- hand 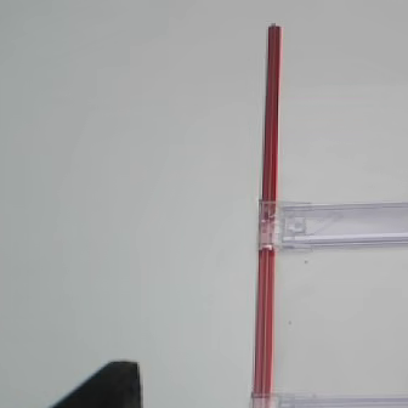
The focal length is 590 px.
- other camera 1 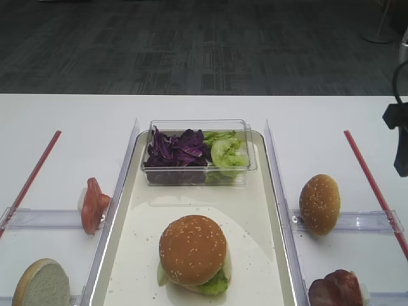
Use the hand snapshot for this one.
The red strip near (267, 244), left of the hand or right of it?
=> Left.
